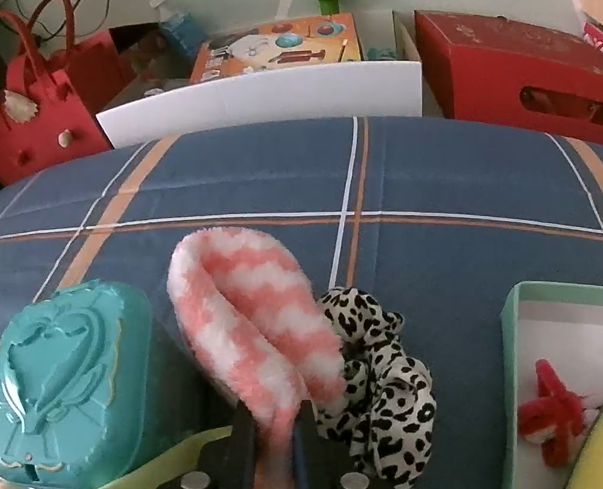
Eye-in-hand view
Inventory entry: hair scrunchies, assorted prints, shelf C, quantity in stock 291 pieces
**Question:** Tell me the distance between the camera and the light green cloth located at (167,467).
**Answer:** 8.5 centimeters

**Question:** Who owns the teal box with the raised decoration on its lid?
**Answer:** I can't tell from the photo who owns it.

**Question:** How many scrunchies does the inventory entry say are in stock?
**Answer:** 291 pieces

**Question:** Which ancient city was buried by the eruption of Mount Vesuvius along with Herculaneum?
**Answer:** Pompeii

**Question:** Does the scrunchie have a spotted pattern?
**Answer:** Yes, it does.

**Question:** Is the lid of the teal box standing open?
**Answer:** No, the lid of the teal box is closed.

